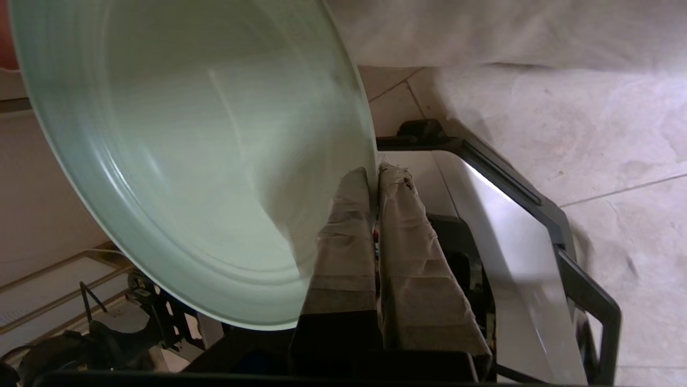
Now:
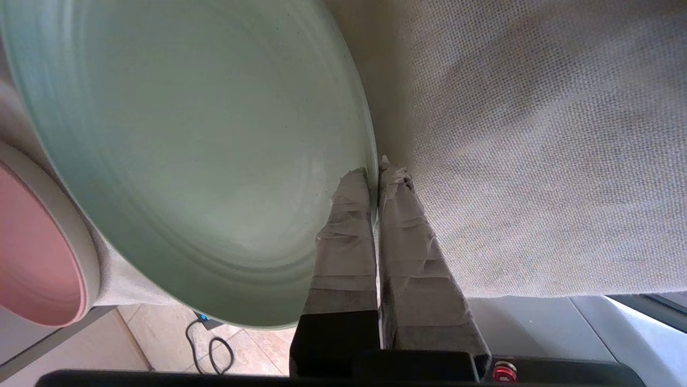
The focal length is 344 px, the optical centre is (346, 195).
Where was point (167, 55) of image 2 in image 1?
out of view
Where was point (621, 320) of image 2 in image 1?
[467, 179]
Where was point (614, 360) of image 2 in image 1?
[458, 216]
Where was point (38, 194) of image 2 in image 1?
out of view
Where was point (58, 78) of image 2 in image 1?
out of view
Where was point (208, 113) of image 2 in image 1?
out of view
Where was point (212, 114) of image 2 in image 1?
out of view
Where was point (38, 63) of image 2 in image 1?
out of view
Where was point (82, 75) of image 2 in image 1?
out of view
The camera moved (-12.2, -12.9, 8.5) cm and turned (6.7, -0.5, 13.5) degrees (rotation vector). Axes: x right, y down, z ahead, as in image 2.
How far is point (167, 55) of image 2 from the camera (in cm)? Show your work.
In image 1: out of view, so can't triangulate
Estimated depth ≈ 16.4 cm
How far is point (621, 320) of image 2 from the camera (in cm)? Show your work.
In image 1: (467, 179)
Lens distortion: small
Corrected for the turn = (467, 179) rotated by (-6.7, 0.5, -13.5) degrees = (468, 191)
Parallax in x = 468 - 621 = -153 px
Pixels from centre = 468 - 346 = 122 px
Depth = (focal length · move right - pixels from centre · move ahead) / parallax = (344 · (-12.2) - 122 · 8.5) / (-153) = (-4196.8 - 1037) / (-153) = -5233.8 / (-153) = 34.2 cm
